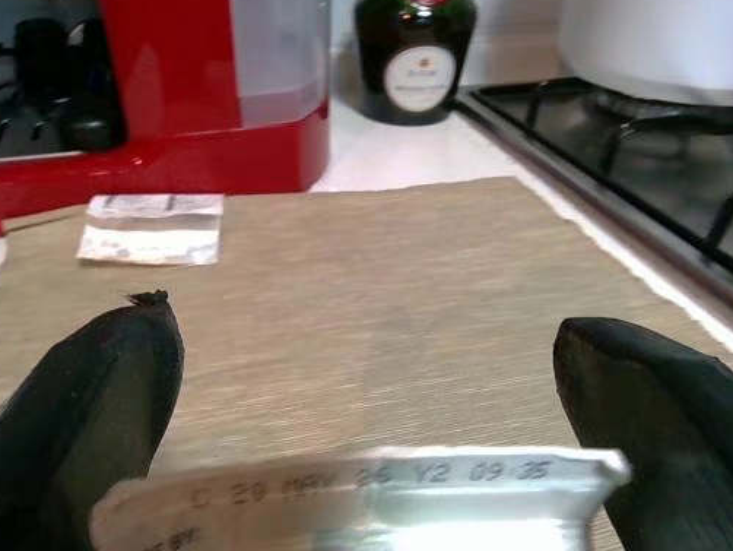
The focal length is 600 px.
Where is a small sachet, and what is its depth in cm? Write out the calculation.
Location: (149, 230)
Edge pixels: (83, 230), (221, 230)
Apparent size = 221 − 83 = 138 px
Physical size ≈ 7.4 cm
Distance = focal length × physical size / apparent size = 600 × 7.4 / 138 = 32.2 cm
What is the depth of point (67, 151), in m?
0.349
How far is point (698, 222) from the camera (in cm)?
33.2
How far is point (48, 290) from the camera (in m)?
0.297
